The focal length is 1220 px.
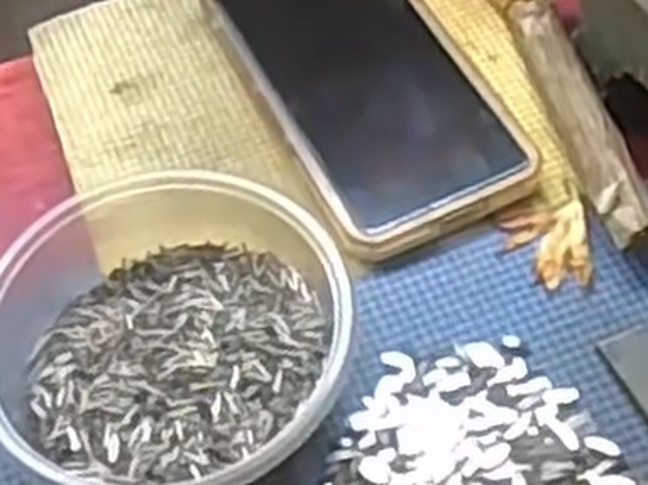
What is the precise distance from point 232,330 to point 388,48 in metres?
0.15

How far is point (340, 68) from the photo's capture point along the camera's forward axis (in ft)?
1.54

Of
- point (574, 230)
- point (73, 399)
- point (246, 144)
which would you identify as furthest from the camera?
point (246, 144)

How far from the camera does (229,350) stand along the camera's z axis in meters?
0.38

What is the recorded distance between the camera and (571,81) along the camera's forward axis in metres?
0.45

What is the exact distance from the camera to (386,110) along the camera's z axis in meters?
0.45

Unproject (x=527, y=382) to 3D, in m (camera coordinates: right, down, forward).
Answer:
(0.065, 0.045, 0.393)

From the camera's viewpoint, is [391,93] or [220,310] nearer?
[220,310]

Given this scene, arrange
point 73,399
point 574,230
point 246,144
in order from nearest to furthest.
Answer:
1. point 73,399
2. point 574,230
3. point 246,144

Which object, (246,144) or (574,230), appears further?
(246,144)

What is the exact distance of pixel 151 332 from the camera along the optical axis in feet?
1.28

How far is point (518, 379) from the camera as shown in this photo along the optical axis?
0.39 metres

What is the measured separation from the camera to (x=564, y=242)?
42.0 cm

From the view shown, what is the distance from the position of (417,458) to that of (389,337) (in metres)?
0.05

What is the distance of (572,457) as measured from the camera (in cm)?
37.4

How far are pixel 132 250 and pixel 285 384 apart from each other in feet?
0.27

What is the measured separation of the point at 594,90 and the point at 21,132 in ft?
0.74

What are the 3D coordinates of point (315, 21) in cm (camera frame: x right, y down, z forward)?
(-0.3, -8.8, 48.4)

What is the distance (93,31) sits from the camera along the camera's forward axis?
0.51m

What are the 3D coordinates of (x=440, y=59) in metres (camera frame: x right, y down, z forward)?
(0.045, -0.070, 0.468)

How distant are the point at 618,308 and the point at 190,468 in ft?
0.50

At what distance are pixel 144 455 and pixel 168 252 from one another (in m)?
0.08
